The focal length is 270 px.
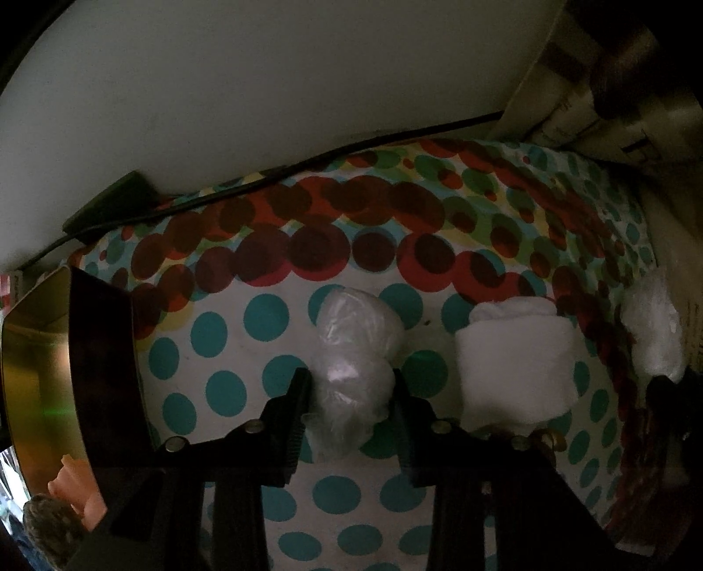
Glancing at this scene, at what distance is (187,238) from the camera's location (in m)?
0.144

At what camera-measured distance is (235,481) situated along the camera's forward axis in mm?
54

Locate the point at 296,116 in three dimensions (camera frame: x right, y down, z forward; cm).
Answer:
(-3.1, -11.5, 13.5)

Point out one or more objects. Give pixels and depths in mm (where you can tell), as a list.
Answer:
- black cable (308, 163)
- folded white cloth (514, 365): 88 mm
- spotted bedsheet (246, 347): 130 mm
- gold-lined dark box (57, 374)

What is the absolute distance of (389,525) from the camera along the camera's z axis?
0.352 feet

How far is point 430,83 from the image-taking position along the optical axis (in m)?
0.123

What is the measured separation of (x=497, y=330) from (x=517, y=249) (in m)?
0.081

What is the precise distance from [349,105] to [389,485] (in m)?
0.217

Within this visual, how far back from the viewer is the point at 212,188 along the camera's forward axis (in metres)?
0.157

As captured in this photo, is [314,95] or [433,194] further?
[433,194]

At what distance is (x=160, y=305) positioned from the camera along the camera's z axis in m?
0.135

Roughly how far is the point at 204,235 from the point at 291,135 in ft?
0.277

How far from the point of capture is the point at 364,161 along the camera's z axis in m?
0.155

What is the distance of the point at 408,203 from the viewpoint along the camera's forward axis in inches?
5.90

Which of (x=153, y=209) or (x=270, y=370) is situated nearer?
(x=270, y=370)

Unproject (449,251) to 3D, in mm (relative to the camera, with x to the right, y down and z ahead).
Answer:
(57, -30, 143)

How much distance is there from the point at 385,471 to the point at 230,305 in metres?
0.118
